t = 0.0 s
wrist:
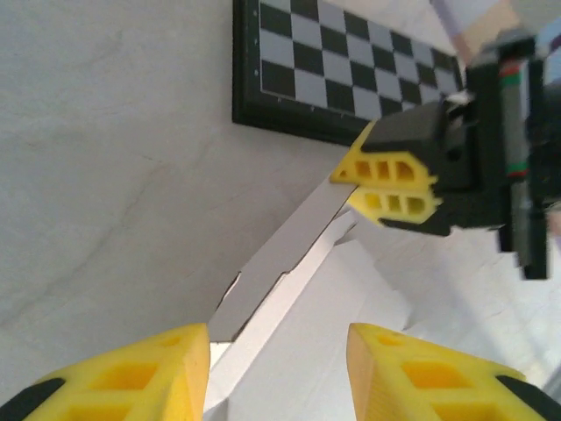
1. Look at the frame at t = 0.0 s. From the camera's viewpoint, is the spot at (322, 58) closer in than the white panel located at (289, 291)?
no
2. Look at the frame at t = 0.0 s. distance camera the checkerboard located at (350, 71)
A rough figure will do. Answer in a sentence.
The distance from the camera to the checkerboard located at (350, 71) is 42 cm.
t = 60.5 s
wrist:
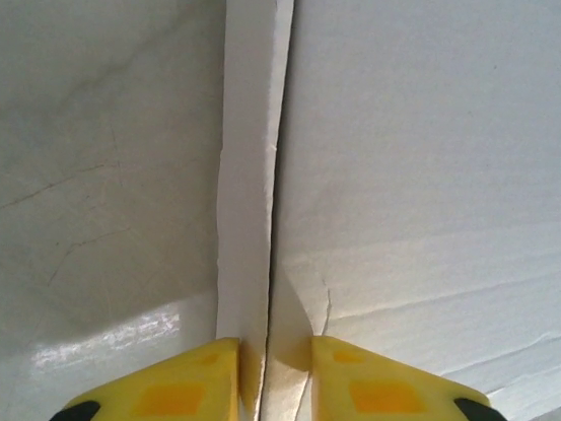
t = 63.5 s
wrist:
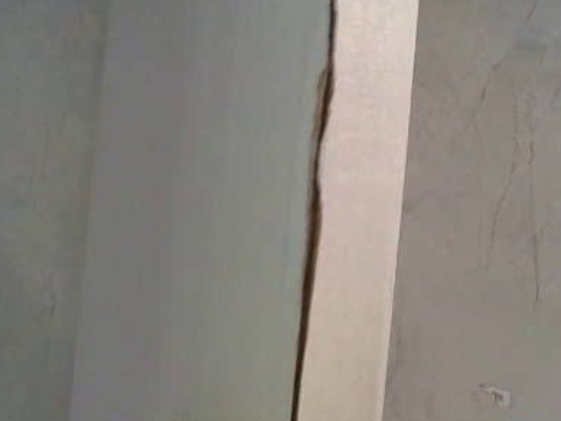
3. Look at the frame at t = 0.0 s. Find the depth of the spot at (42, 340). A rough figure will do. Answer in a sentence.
The scene depth at the spot at (42, 340) is 25 cm.
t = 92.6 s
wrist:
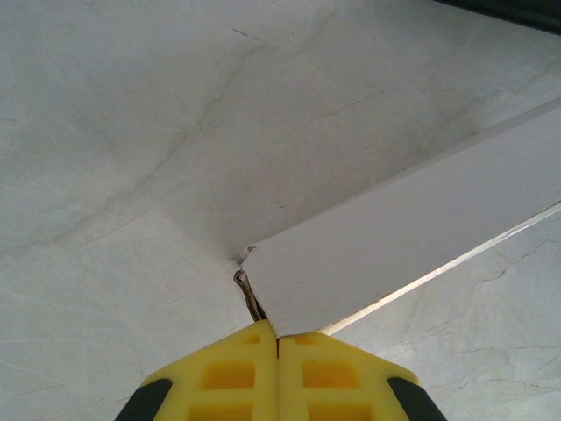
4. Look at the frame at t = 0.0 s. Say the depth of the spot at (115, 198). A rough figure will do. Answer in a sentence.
Looking through the camera, the spot at (115, 198) is about 30 cm away.
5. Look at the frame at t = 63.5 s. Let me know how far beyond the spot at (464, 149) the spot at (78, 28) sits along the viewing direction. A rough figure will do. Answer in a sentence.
The camera's distance to the spot at (78, 28) is greater than its distance to the spot at (464, 149) by 4 cm.
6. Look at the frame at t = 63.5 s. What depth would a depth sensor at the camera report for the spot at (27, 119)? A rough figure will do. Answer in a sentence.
From where the picture was taken, the spot at (27, 119) is about 24 cm away.
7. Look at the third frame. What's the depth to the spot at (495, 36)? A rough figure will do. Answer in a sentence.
Seen from the camera, the spot at (495, 36) lies at a depth of 21 cm.
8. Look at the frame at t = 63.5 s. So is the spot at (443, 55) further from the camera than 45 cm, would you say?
no
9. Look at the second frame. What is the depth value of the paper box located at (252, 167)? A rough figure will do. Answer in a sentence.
The distance from the camera to the paper box located at (252, 167) comes out to 9 cm.
